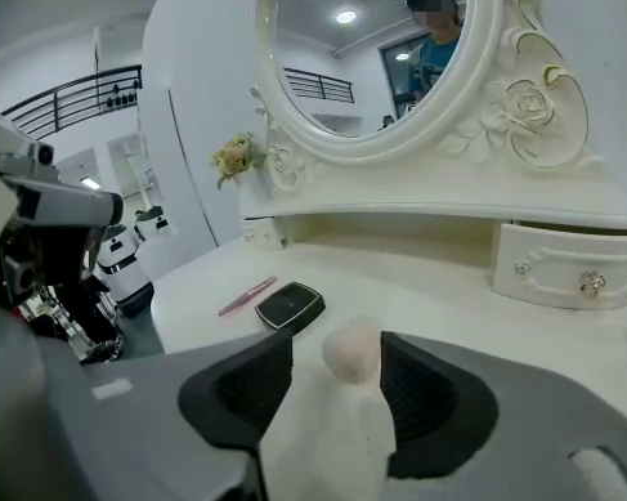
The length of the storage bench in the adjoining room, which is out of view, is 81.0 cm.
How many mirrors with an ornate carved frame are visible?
One mirror
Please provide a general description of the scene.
The view shows a white dressing table with an ornate carved mirror, seen from just behind a pair of black gripper jaws. Several small items rest on or near the table, and robotic equipment stands in the room to the left. A railing is visible higher up in the background.
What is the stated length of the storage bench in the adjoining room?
The stated length of the storage bench is 81.0 cm.
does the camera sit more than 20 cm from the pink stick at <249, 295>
yes
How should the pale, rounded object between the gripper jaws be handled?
Grip it gently to avoid squashing it.
